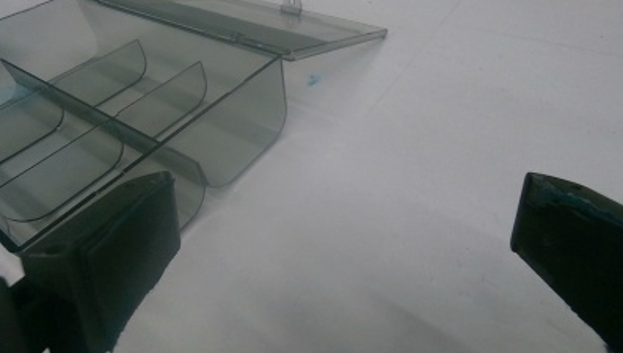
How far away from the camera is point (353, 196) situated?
15.6 cm

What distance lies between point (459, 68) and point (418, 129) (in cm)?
7.1

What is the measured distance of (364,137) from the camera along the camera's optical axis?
181mm

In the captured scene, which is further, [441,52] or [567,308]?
[441,52]

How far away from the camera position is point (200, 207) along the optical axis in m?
0.156

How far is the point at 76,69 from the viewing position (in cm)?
24.8

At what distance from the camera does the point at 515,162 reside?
0.539ft

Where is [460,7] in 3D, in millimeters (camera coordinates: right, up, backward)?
(125, 142, -281)

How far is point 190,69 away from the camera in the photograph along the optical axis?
0.636ft

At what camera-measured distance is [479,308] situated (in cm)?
12.0

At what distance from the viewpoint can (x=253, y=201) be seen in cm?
15.7

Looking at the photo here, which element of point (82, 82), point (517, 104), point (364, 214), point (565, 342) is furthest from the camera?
point (82, 82)

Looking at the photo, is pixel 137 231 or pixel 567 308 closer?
pixel 137 231

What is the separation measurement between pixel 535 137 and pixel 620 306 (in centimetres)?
13.5

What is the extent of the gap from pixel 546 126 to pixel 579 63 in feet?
0.253

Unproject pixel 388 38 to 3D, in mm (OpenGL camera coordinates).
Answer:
(57, 103, -252)

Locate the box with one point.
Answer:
[132,126]

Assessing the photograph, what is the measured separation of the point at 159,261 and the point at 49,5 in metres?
0.237
